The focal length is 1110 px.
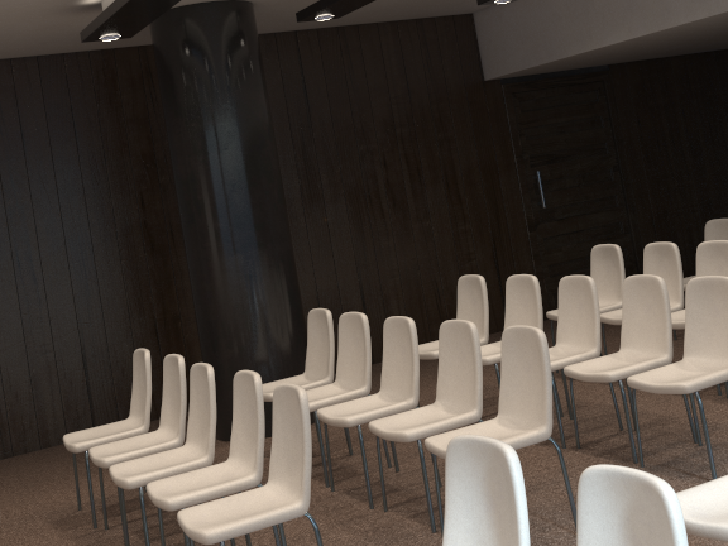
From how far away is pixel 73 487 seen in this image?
25.1 feet

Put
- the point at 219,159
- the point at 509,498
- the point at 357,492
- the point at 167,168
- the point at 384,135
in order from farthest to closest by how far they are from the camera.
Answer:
the point at 384,135 → the point at 167,168 → the point at 219,159 → the point at 357,492 → the point at 509,498

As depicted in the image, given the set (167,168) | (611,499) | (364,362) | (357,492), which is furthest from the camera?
(167,168)

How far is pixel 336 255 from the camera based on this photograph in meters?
10.3

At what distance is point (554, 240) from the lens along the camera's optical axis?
37.2ft

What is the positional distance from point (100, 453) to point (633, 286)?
3.12 metres

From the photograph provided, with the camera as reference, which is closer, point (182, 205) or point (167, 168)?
point (182, 205)

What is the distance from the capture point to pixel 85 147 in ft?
30.3

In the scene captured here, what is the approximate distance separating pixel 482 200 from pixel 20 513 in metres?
5.44

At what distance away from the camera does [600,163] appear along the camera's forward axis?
38.0 feet

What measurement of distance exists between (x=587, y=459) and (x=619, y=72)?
21.3ft

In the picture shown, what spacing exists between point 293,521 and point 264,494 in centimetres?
125

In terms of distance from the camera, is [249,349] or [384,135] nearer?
[249,349]

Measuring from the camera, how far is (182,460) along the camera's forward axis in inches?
228

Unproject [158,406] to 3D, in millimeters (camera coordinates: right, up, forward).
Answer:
(-1718, -1095, 9551)

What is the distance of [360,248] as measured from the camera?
1036 centimetres

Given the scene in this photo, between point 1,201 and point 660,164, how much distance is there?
6.82m

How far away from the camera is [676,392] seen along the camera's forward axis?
5.47 m

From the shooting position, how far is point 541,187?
11.1 meters

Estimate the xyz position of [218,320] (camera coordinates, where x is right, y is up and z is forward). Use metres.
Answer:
(-1.05, -0.33, 8.10)

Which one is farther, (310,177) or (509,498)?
(310,177)

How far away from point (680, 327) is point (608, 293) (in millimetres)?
1362

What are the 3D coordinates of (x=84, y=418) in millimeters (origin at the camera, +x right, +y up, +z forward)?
(-2272, -1164, 9288)
